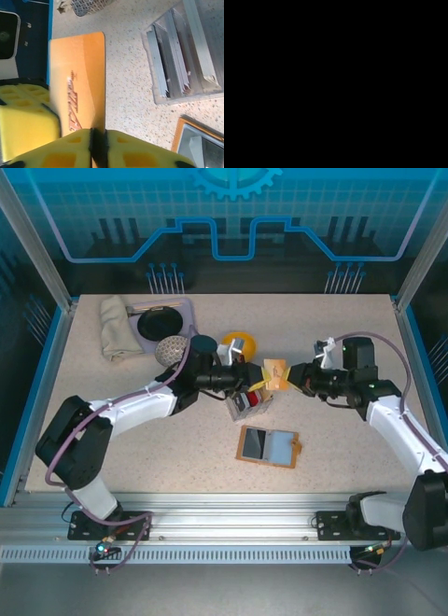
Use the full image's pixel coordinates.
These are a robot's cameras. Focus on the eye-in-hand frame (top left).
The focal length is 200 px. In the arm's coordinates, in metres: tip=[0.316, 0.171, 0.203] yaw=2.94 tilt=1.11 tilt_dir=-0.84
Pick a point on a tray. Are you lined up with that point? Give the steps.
Tray: at (187, 49)
Where the gripper would land, going straight down: (99, 139)
Error right in the picture ≈ -0.050 m (measured in the arm's xy plane; from this camera angle, the point appears right of the landing spot)
Error up in the picture ≈ 0.062 m
Picture right, in the arm's axes = (cos(yaw), sin(yaw)) = (cos(2.94), sin(2.94)) = (-0.980, 0.200)
Picture up, in the arm's axes = (-sin(yaw), cos(yaw)) = (-0.200, -0.980)
Move = error right × picture right + error up × picture up = -0.050 × (-0.980, 0.200) + 0.062 × (-0.200, -0.980) = (0.037, -0.071) m
New position = tip + move = (0.316, 0.171) + (0.037, -0.071) = (0.353, 0.100) m
Length of the move = √(0.037² + (-0.071)²) = 0.080 m
Lined up (within 0.02 m)? 0.080 ≥ 0.02, so no
